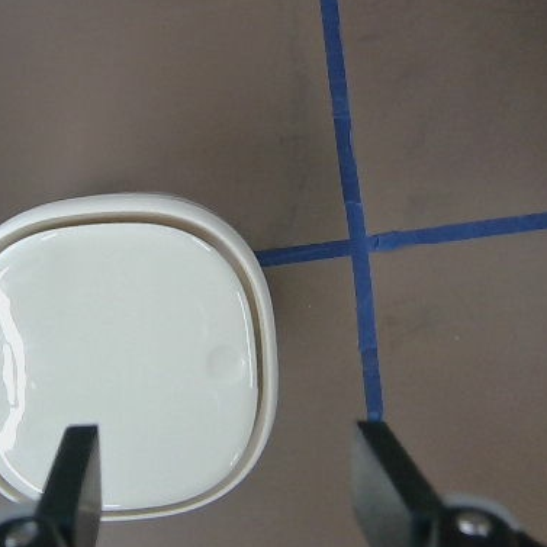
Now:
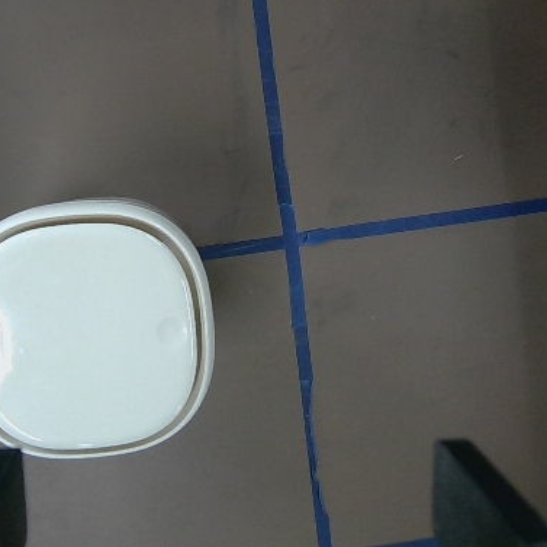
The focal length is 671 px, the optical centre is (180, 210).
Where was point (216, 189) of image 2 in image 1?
[270, 183]
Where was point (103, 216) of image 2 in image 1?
[140, 215]
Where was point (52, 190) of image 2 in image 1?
[75, 184]
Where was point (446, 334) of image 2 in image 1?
[545, 359]
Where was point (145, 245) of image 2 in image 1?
[193, 252]
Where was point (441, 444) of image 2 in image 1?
on the gripper
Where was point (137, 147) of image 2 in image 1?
[175, 133]
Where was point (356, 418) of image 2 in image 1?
[434, 459]
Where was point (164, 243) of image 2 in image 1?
[217, 249]
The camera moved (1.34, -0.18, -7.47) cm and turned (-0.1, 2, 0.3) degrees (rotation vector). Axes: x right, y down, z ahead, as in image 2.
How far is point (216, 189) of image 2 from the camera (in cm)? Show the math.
Match in image 1: (270, 183)
Lens distortion: small
With the camera's turn undone = (270, 183) rotated by (0.1, -2, -0.3) degrees = (246, 182)
Shift in x = 246 − 216 = 30 px
Pixels from centre = 246 − 180 = 66 px
Depth = (focal length × move right − pixels from centre × move ahead) ÷ shift = (671 × 1.34 − 66 × (-7.47)) ÷ 30 = (899.14 − (-493.02)) ÷ 30 = 1392.16 ÷ 30 = 46.4 cm
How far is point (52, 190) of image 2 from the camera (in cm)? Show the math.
Match in image 1: (75, 184)
Lens distortion: small
With the camera's turn undone = (75, 184) rotated by (0.1, -2, -0.3) degrees = (51, 183)
Shift in y = 183 − 190 = -7 px, too small to triangulate
Depth by eye ≈ 46.6 cm
